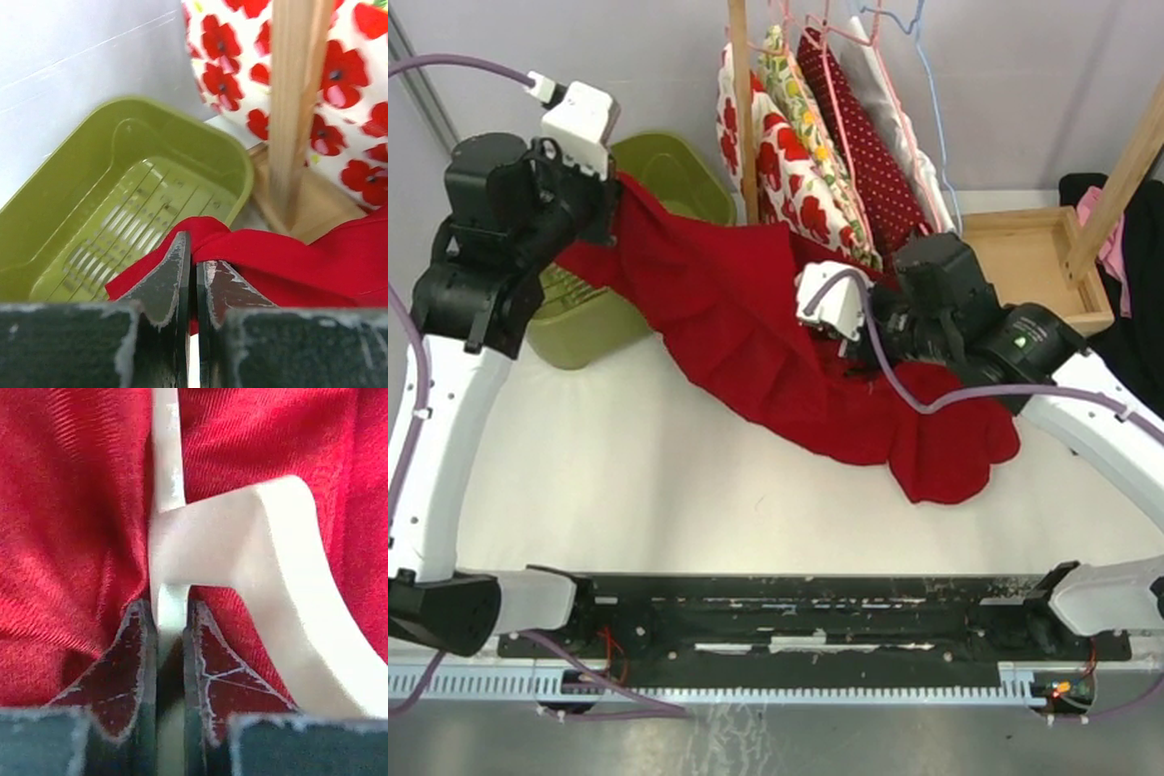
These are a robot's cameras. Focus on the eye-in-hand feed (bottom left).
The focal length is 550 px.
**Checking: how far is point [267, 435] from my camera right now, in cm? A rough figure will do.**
15 centimetres

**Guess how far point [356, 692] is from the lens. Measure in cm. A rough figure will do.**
8 centimetres

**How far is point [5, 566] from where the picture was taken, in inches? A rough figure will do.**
5 inches

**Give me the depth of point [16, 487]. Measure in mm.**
128 millimetres

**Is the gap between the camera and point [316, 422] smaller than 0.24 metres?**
Yes

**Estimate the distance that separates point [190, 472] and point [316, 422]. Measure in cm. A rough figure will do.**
4 centimetres

